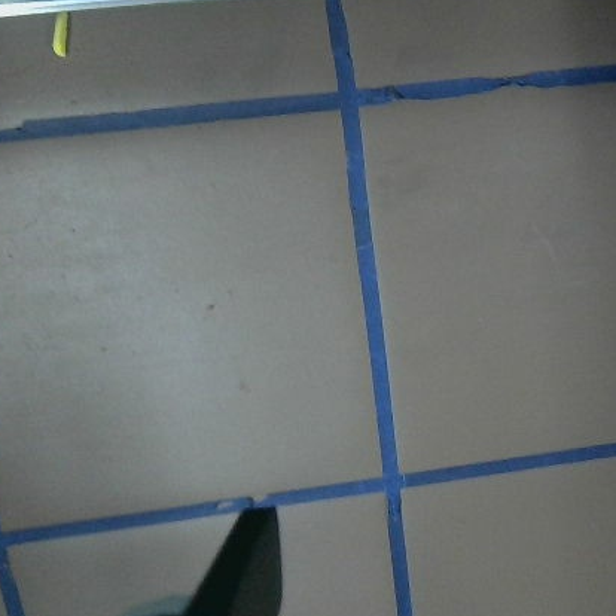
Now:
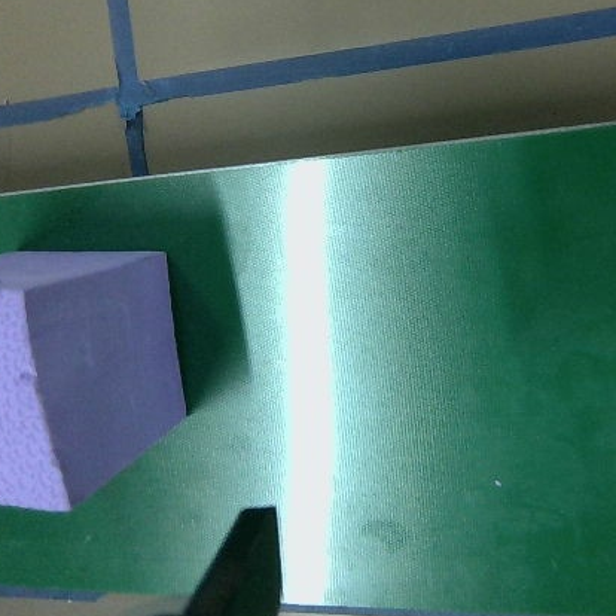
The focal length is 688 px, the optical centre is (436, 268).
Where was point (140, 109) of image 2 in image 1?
out of view
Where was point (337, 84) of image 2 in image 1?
out of view
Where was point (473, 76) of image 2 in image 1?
out of view
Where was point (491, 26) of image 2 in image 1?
out of view
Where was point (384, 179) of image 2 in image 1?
out of view
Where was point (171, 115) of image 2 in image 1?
out of view
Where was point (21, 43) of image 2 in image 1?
out of view
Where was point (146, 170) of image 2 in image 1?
out of view
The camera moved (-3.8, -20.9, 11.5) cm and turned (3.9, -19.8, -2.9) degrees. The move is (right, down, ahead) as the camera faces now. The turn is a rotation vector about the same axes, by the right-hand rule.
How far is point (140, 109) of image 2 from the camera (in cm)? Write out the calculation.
In image 1: out of view, so can't triangulate
Depth ~ 29.3 cm
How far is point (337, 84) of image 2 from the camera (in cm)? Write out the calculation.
In image 1: out of view, so can't triangulate
Depth ~ 27.3 cm
